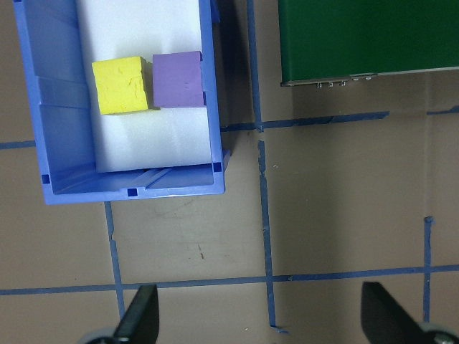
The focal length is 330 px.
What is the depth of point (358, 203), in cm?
48.8
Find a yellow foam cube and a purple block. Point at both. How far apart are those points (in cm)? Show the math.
Yellow foam cube: pixel (123, 79), depth ≈ 38.6 cm
Purple block: pixel (177, 80), depth ≈ 38.2 cm
Offset in the image plane ≈ 6.3 cm
Depth offset = 38.6 - 38.2 = 0.4 cm
Total distance = sqrt(offset in the image plane^2 + depth offset^2) = sqrt(6.3^2 + 0.4^2) = 6.3 cm
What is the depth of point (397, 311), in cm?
11.7
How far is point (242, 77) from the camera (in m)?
0.467
